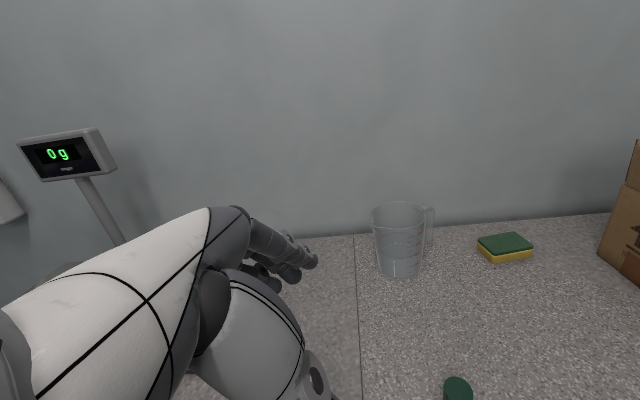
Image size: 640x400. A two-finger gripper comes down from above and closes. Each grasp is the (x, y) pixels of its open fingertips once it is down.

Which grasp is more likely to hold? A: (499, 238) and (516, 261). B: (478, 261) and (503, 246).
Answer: A

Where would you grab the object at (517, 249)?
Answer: [[472, 245], [511, 263]]

